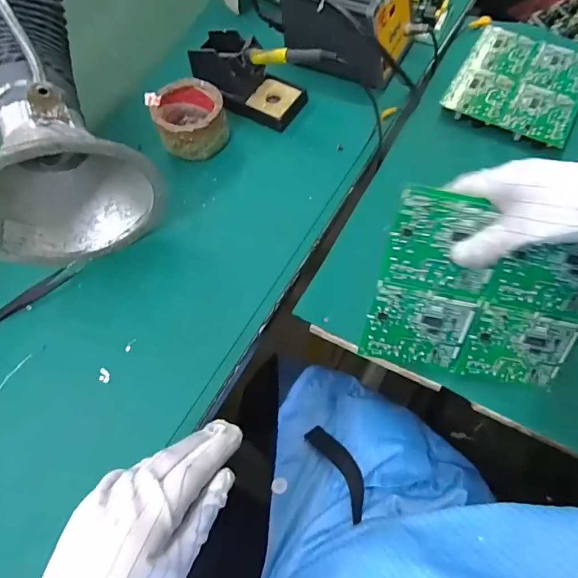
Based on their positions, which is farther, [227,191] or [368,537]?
[227,191]

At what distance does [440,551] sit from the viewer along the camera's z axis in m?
0.248

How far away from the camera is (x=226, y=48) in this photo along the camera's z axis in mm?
541

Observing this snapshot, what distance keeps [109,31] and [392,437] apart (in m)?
0.727

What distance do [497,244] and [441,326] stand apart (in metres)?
0.096

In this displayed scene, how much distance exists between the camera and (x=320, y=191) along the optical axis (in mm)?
502

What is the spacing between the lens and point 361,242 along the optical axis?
481mm

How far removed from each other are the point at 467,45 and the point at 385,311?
49.1 centimetres

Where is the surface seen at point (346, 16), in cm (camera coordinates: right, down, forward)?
(7.2, -33.7, 49.8)

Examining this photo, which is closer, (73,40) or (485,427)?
(73,40)

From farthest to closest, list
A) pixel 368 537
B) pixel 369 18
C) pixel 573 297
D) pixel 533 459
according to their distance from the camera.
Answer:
pixel 533 459 > pixel 369 18 > pixel 573 297 > pixel 368 537

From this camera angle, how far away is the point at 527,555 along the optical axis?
22.6cm

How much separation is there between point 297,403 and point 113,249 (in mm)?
315

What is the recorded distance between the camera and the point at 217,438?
11.76 inches

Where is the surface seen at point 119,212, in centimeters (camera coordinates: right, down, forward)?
(-18.3, -8.4, 45.9)

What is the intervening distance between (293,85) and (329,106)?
0.202 ft

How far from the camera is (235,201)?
505mm

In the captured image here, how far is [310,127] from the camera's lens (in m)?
0.541

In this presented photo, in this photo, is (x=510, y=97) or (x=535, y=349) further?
(x=510, y=97)

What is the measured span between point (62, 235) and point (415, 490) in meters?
0.477

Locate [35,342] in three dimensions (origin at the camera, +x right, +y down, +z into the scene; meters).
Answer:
(-0.260, 0.055, 0.441)

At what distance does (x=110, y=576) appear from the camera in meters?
0.239

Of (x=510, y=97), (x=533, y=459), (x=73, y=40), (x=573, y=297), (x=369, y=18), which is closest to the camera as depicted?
(x=573, y=297)
